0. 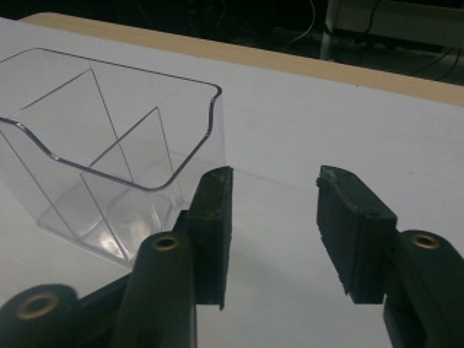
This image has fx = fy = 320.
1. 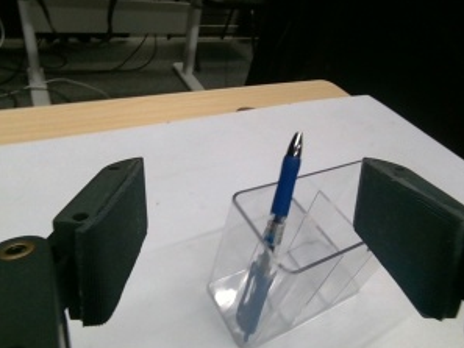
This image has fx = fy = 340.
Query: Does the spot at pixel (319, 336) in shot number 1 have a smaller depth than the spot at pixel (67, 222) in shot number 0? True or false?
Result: false
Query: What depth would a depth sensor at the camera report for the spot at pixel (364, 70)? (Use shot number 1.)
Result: about 117.9 centimeters
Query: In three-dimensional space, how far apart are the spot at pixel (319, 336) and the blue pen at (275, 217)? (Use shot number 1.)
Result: about 11.1 centimeters
